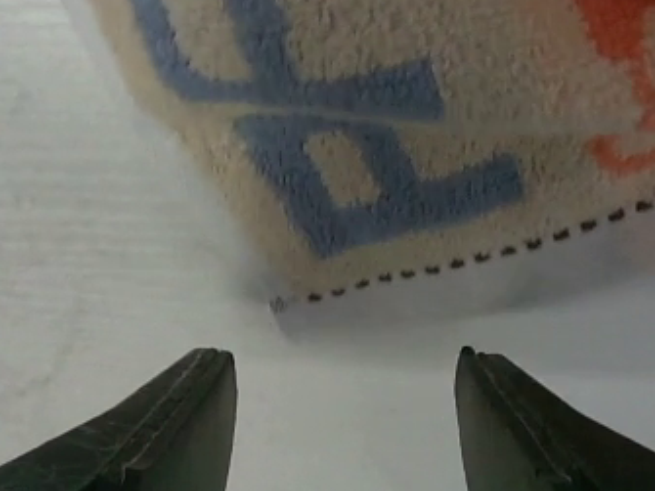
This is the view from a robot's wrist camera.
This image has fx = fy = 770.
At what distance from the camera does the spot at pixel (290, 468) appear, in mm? 206 millimeters from the camera.
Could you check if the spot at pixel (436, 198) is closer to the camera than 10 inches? Yes.
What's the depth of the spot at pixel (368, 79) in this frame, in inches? About 4.4 inches from the camera.
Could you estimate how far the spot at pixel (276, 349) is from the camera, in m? I'd say 0.172 meters.
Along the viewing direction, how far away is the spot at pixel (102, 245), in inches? It's 6.0 inches away.
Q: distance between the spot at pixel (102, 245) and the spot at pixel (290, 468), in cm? Estimated: 8.8 centimeters.
